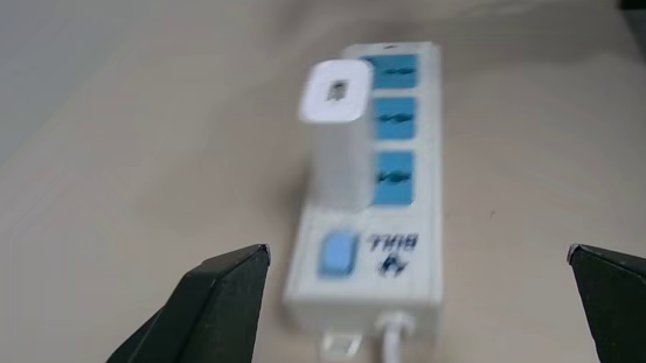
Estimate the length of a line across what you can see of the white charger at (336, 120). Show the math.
Physical span ≈ 5.7 cm
Edge pixels: (335, 60), (338, 209)
Span in the image = sqrt((338 - 335)^2 + (209 - 60)^2) = 149 px
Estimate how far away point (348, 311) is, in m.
0.171
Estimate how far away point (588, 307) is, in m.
0.097
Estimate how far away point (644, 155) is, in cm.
24.2
